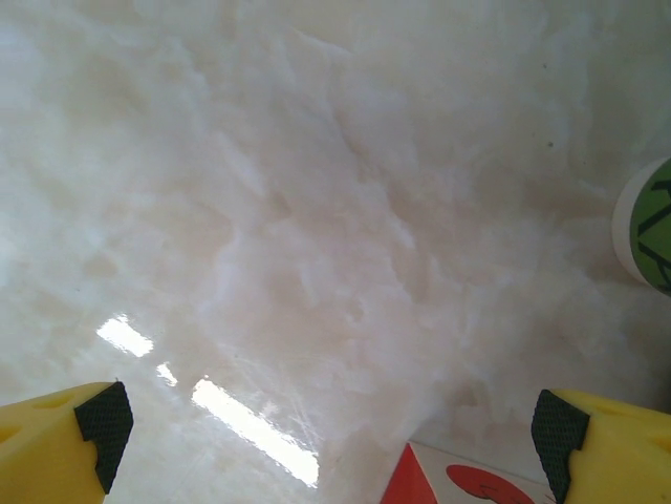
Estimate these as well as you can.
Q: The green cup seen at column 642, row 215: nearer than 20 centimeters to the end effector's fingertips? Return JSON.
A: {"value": true}
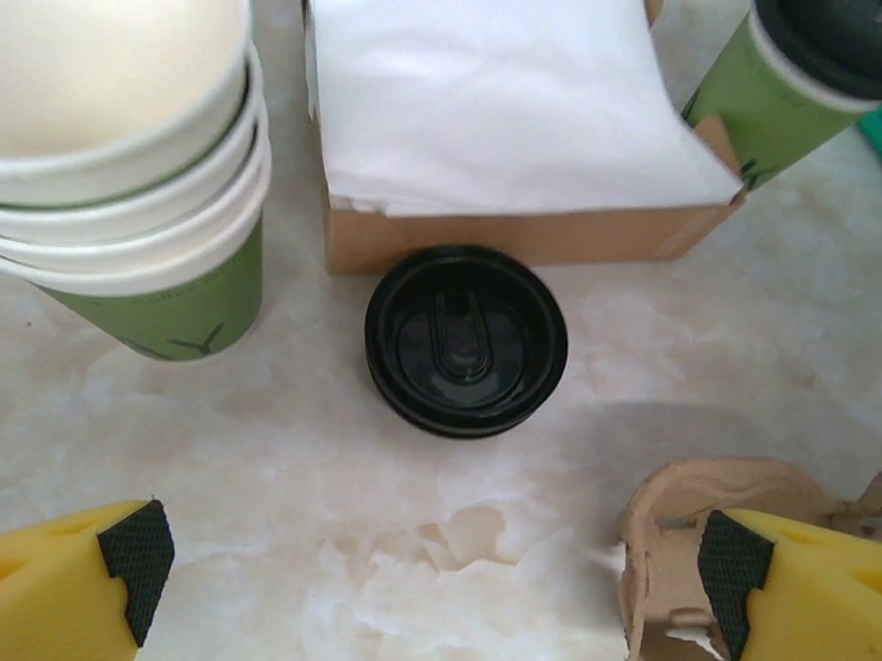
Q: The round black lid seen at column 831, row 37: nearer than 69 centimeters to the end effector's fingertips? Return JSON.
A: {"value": true}
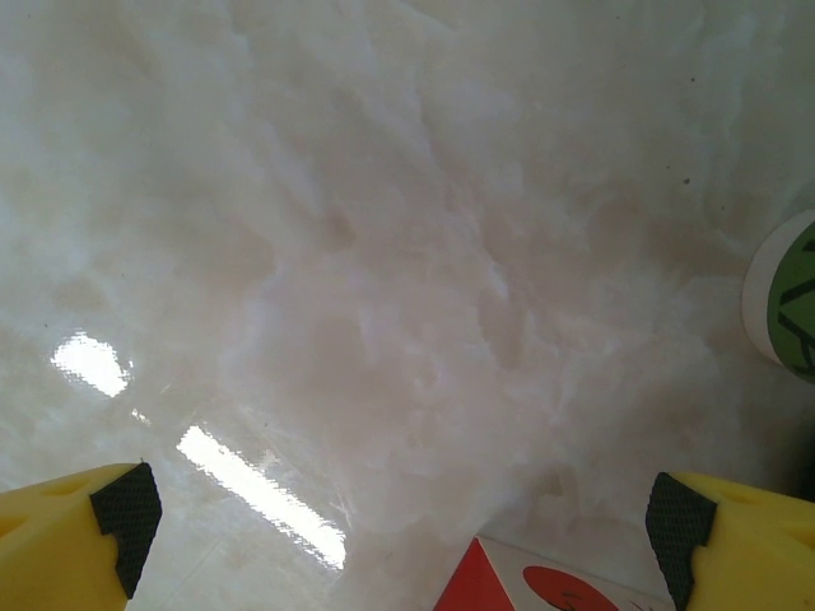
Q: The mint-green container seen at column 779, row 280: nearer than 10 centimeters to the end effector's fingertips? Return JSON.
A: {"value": false}
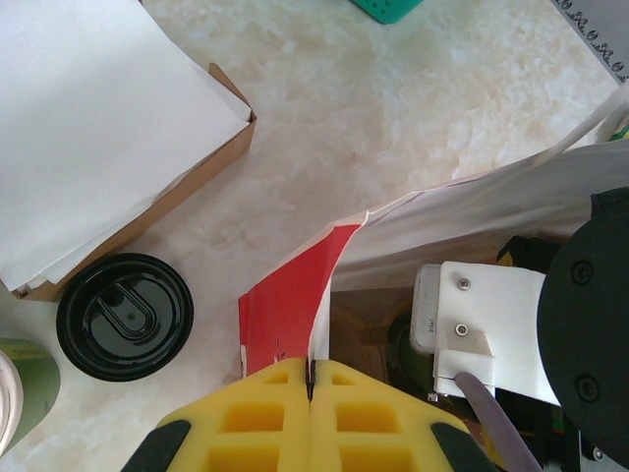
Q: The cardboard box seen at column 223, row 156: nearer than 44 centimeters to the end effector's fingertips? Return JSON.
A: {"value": true}
